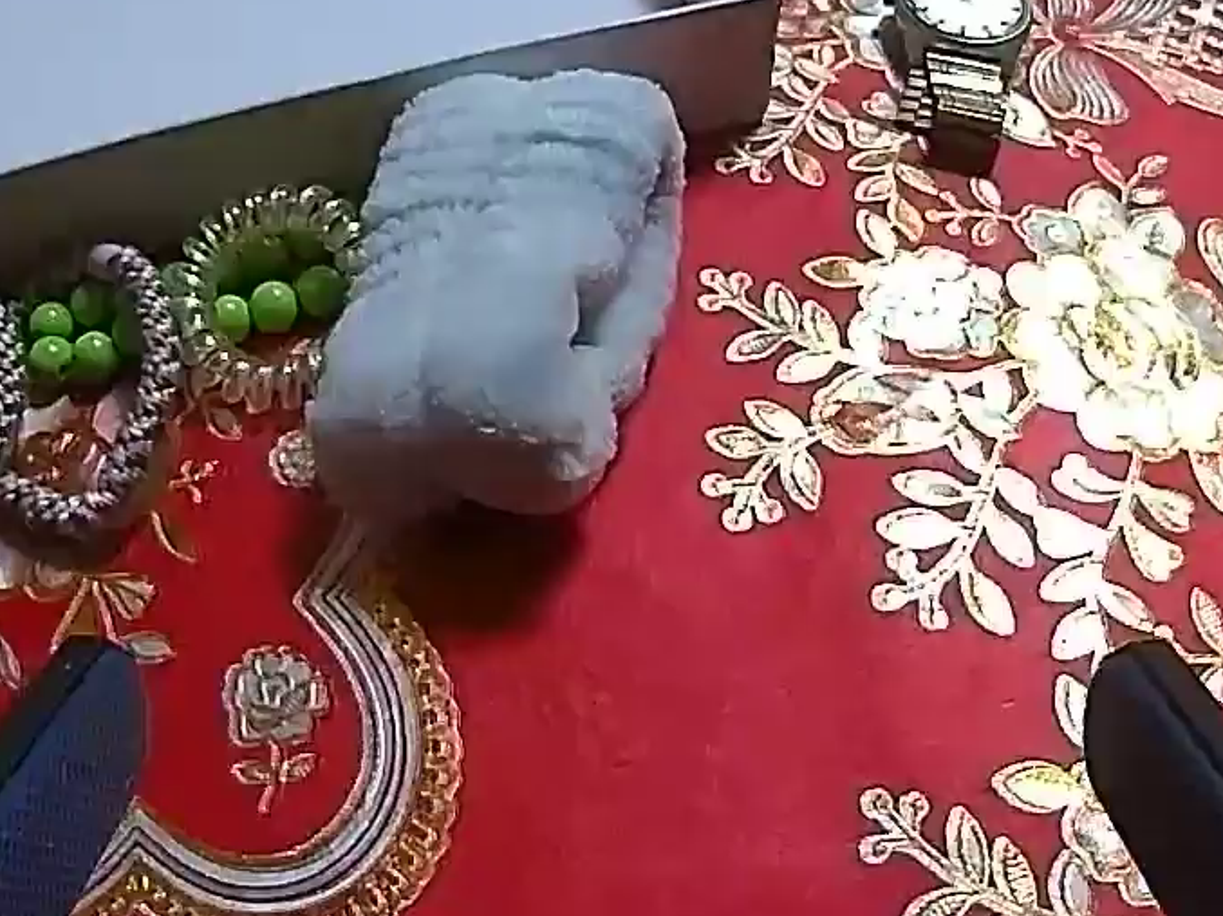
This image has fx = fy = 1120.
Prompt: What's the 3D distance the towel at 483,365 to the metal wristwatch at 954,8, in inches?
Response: roughly 6.6 inches

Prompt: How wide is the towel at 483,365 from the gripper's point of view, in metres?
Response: roughly 0.050 metres

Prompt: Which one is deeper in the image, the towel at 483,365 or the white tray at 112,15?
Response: the white tray

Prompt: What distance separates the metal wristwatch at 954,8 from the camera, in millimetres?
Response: roughly 257 millimetres

